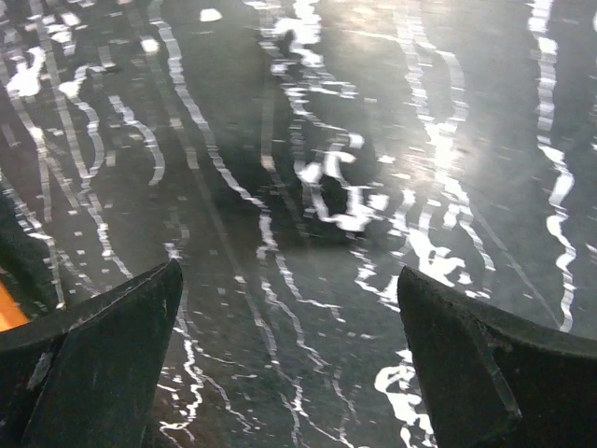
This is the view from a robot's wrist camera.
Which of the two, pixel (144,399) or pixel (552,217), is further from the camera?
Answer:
Pixel (552,217)
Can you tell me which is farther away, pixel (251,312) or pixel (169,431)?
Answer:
Pixel (169,431)
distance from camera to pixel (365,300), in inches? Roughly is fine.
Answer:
About 8 in
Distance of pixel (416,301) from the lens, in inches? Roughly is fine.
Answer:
About 5 in
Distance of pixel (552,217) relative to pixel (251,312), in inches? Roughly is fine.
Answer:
About 6 in
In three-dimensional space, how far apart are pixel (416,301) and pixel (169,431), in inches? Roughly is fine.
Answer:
About 8 in
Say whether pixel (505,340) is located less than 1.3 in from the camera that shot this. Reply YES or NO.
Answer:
NO
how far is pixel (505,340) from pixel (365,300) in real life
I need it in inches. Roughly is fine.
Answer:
About 5 in
